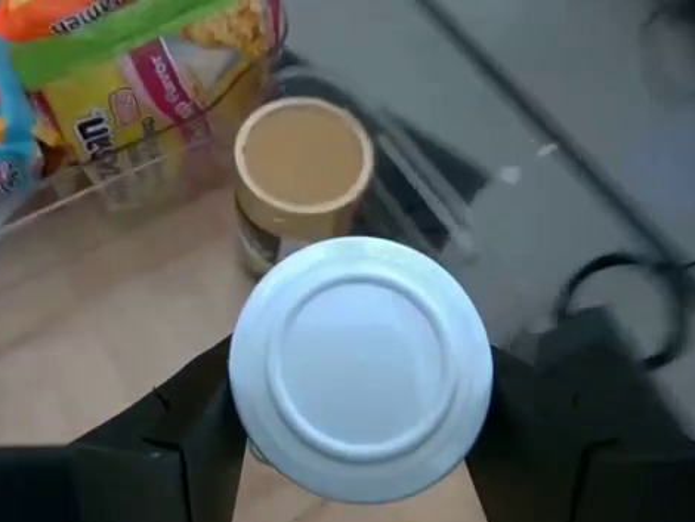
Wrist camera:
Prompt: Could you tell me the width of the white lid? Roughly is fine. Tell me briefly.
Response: It's about 5 centimetres across.

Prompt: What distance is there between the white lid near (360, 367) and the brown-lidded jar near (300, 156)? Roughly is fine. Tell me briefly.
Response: About 14 centimetres, straight-line.

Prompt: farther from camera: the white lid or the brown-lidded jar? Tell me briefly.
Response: That would be the brown-lidded jar.

